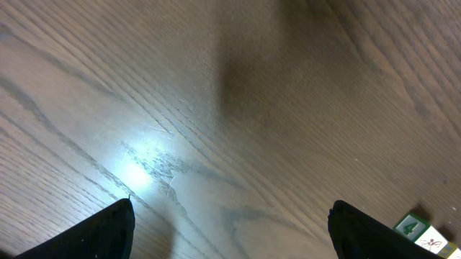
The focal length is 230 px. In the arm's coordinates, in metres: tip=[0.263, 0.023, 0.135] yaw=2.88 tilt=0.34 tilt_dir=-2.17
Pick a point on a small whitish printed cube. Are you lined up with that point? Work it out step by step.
Small whitish printed cube: at (431, 241)
Spot straight below the gripper: (214, 144)
Offset right in the image ≈ 0.228 m
Offset up in the image ≈ -0.101 m
Image right, in the arm's axes = (cos(yaw), sin(yaw)) = (cos(2.88), sin(2.88)) = (-0.966, 0.259)
Image up, in the arm's axes = (-sin(yaw), cos(yaw)) = (-0.259, -0.966)
Move = offset right × image right + offset up × image up = 0.228 × (-0.966, 0.259) + (-0.101) × (-0.259, -0.966) = (-0.194, 0.157) m
New position = tip + move = (0.263, 0.023) + (-0.194, 0.157) = (0.069, 0.180) m
Distance to move = √((-0.194)² + 0.157²) = 0.250 m
Lined up (within 0.02 m)? 0.250 ≥ 0.02, so no
